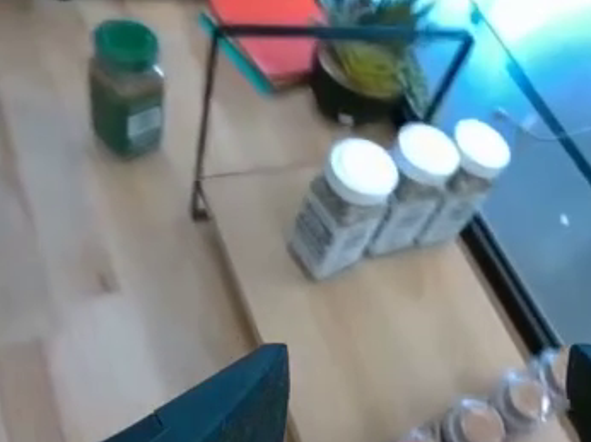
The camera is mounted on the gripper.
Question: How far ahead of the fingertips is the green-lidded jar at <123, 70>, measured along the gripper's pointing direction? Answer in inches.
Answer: around 12.7 inches

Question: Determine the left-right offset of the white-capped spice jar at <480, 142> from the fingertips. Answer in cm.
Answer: 6.2 centimeters to the right

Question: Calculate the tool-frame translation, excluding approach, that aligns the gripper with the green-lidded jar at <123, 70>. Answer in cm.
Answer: 19.5 centimeters to the left and 5.3 centimeters up

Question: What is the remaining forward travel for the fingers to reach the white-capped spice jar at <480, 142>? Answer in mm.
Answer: around 315 millimeters

